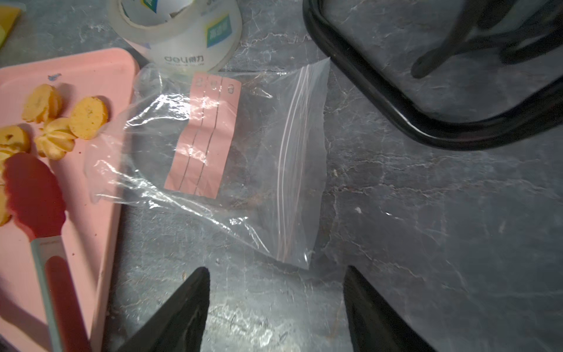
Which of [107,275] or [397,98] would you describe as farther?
[107,275]

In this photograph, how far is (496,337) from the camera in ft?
0.379

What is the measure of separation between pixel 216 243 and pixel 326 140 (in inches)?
4.61

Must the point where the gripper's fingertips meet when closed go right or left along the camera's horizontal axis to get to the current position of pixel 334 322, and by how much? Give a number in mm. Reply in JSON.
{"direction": "right", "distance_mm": 38}

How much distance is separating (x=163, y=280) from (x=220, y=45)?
191mm

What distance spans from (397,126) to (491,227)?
82 millimetres

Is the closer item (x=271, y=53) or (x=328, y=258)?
(x=328, y=258)

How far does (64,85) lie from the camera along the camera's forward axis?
223mm

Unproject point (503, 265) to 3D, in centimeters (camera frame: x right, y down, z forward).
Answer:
(13.9, 5.5, 12.1)

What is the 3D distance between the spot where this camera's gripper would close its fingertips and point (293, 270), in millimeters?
53

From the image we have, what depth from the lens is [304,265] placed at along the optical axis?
0.143m

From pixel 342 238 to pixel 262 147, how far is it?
0.090m

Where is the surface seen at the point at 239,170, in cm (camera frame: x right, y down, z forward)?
(-3.2, 0.0, 16.6)

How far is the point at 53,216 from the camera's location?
17.4 cm

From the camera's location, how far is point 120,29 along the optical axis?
0.516ft

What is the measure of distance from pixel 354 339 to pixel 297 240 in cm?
6.9

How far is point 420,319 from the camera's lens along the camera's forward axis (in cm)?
12.4

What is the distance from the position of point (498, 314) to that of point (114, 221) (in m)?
0.278

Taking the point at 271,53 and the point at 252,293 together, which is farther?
the point at 271,53

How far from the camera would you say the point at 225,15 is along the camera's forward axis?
6.35 inches

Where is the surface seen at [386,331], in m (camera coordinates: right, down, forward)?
(0.033, 0.046, 0.060)

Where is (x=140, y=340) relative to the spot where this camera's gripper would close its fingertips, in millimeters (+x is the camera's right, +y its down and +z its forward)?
(-39, -6, -40)

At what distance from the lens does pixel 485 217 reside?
127mm

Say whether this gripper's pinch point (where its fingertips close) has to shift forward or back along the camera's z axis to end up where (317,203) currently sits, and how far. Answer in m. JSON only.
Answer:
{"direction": "forward", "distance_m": 0.054}

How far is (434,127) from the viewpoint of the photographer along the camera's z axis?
0.124 m
